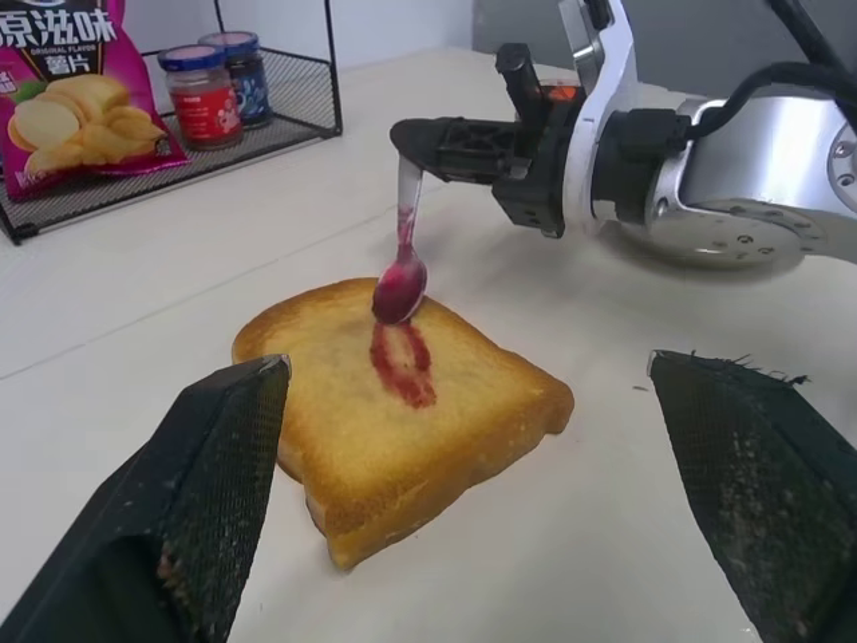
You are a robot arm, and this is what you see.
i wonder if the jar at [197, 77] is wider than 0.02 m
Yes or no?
Yes.
